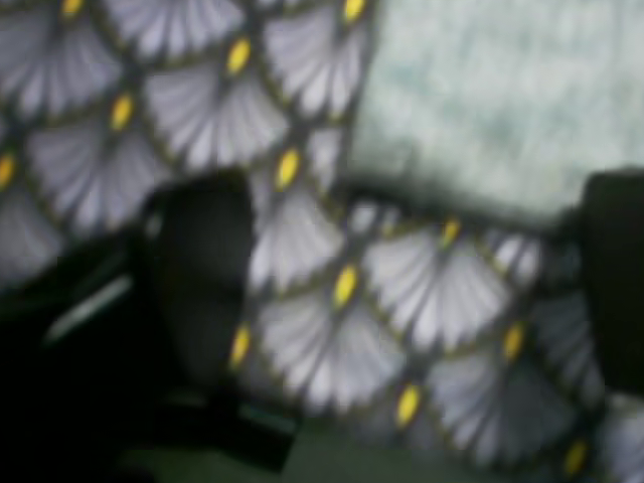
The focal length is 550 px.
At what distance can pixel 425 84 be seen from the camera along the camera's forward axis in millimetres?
122

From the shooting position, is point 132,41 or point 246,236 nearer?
point 246,236

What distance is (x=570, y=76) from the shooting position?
118 mm

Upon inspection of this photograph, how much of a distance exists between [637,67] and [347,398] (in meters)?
0.101

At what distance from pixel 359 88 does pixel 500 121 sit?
33mm

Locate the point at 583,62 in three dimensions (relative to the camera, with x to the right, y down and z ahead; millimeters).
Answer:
(60, -42, 118)

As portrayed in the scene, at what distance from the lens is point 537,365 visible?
11.5cm

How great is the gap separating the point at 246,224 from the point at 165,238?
1.06 inches

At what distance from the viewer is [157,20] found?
0.434 ft

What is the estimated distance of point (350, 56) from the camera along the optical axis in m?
0.125

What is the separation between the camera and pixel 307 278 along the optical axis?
12.4 cm

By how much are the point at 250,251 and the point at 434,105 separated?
0.052 meters

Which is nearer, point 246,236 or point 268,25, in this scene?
point 246,236

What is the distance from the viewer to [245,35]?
129mm

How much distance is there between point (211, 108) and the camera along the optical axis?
5.09 inches

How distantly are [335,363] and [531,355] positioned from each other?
0.044 m

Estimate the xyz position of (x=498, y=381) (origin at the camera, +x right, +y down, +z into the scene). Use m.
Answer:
(0.039, 0.031, 0.116)

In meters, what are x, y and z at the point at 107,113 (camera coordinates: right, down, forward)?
(-0.047, -0.029, 0.133)

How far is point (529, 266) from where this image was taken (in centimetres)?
11.7
